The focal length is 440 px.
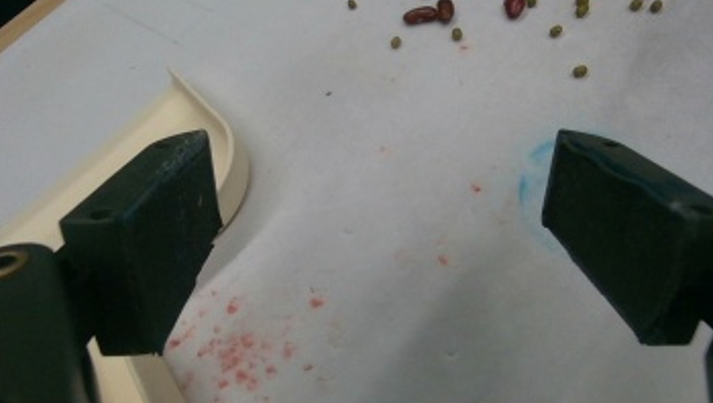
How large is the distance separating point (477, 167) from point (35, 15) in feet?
1.29

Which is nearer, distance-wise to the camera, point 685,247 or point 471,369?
point 685,247

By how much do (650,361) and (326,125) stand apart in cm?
13.9

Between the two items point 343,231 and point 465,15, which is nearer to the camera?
point 343,231

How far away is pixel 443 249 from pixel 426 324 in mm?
26

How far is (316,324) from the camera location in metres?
0.15

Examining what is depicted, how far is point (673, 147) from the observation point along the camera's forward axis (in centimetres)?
14.2

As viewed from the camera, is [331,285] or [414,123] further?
[414,123]

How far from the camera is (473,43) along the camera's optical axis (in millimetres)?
189

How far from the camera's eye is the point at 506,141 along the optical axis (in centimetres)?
16.1

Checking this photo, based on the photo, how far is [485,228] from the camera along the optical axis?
14.8 cm

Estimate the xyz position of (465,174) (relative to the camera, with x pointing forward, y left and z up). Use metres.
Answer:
(0.160, -0.040, 0.010)

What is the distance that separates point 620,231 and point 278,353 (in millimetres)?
110

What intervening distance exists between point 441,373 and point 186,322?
0.09 meters

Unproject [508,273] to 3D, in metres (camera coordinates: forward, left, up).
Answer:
(0.139, -0.048, -0.023)

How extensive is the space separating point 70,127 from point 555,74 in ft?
0.83

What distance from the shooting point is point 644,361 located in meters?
0.12

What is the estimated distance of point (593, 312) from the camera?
127mm

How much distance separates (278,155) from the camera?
0.19m

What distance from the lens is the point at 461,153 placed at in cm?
16.4

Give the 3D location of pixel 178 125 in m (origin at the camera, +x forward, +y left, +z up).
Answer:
(0.215, 0.088, 0.038)

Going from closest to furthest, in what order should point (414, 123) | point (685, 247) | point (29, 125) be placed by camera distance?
point (685, 247)
point (414, 123)
point (29, 125)

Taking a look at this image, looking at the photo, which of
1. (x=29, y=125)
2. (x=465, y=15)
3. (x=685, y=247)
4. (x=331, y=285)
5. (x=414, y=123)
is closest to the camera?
(x=685, y=247)
